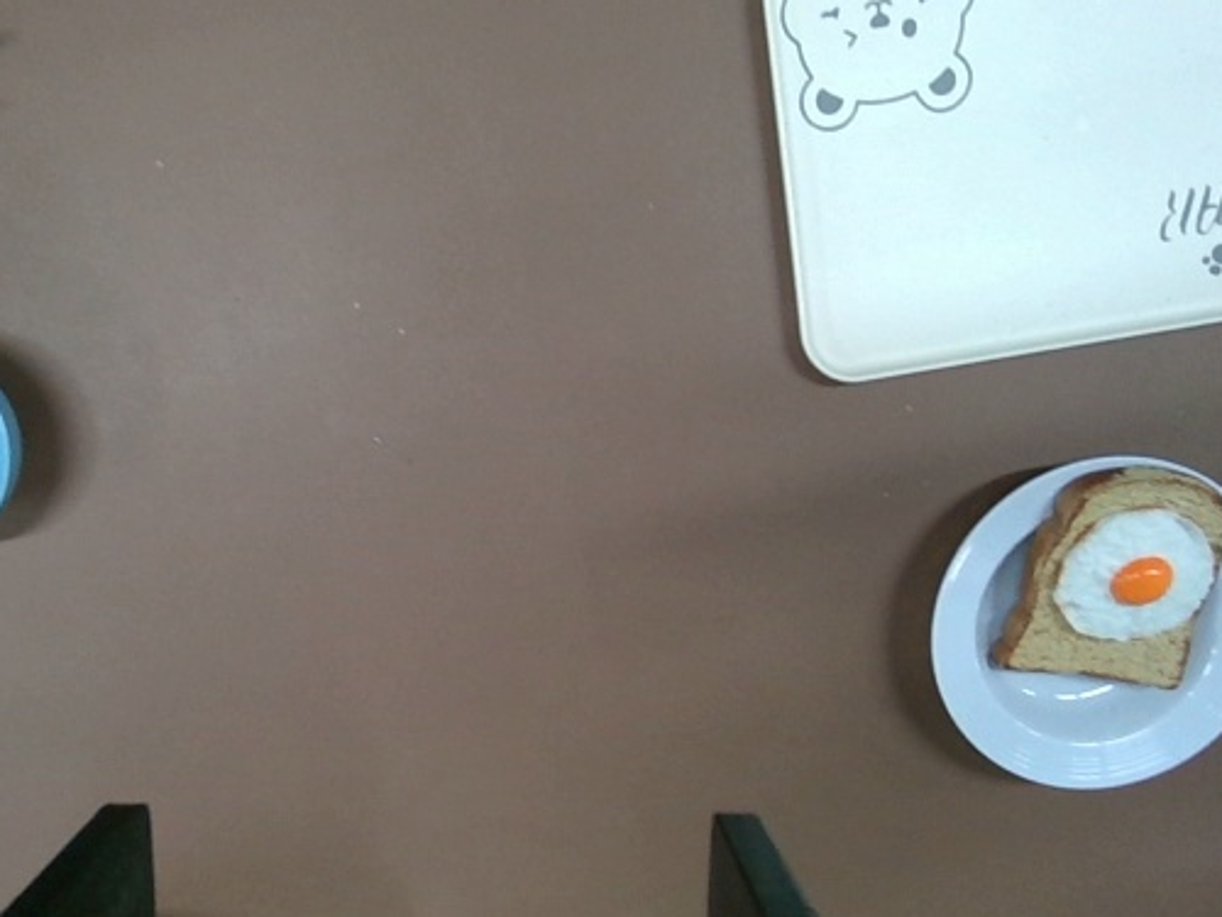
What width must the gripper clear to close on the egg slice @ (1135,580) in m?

Somewhere near 0.094 meters.

